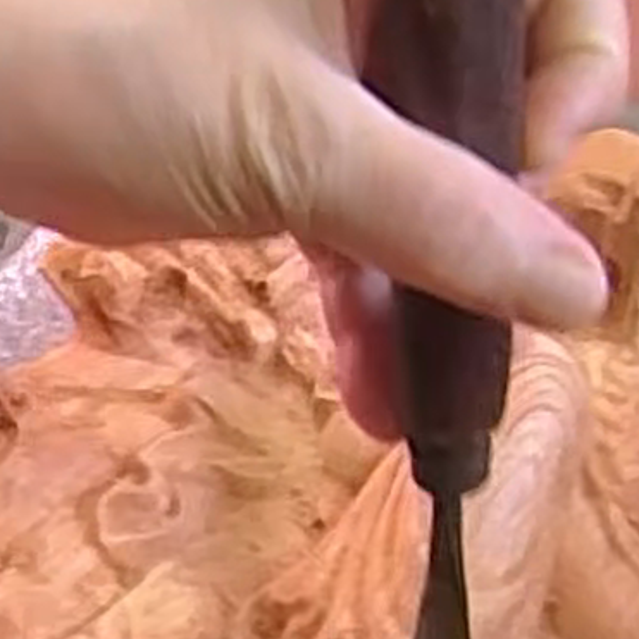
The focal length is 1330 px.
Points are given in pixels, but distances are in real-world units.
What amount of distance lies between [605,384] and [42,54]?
26.0 cm

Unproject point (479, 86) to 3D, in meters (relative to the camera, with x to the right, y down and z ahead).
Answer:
(0.027, -0.038, 0.221)

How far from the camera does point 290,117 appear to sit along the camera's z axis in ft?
0.704

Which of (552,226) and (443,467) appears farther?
(443,467)

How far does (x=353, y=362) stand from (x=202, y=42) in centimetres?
7.6

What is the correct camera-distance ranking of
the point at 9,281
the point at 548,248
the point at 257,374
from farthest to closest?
the point at 9,281, the point at 257,374, the point at 548,248

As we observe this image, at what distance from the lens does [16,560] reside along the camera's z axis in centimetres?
34.0

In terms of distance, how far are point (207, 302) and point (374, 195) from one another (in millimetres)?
210

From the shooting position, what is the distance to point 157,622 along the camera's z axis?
0.336 meters

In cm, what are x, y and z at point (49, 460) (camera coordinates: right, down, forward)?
(-7.2, 3.8, 35.9)

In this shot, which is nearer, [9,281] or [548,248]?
[548,248]

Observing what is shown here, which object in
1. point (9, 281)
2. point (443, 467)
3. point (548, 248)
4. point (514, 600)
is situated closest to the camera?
point (548, 248)

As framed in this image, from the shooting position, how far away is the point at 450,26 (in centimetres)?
21.5

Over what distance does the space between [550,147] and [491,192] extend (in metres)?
0.024

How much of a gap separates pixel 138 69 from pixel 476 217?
0.060m

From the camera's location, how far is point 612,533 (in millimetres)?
364

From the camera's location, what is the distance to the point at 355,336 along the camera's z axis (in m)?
0.266

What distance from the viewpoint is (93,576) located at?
33.8cm

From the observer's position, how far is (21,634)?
0.322 meters

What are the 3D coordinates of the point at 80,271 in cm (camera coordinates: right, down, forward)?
(-7.6, -1.5, 42.3)

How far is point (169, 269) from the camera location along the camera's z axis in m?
0.422

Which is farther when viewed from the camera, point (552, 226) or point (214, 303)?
point (214, 303)
